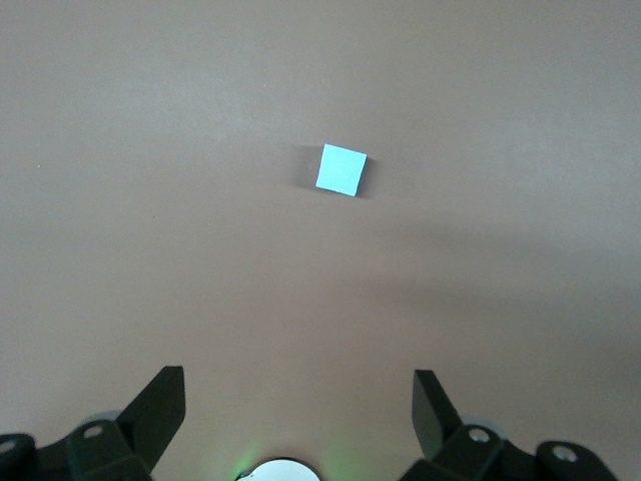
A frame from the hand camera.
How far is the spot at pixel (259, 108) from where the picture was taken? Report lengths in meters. Close to 0.585 meters.
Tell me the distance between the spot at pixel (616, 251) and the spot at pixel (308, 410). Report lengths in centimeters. About 56.6 centimeters.
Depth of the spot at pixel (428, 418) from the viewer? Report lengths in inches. It's 5.0 inches away.
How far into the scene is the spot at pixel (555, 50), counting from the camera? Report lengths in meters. I'd estimate 0.555 meters.
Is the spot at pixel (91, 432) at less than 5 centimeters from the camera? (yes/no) no
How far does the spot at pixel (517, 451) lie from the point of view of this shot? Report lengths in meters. Around 0.107 meters.
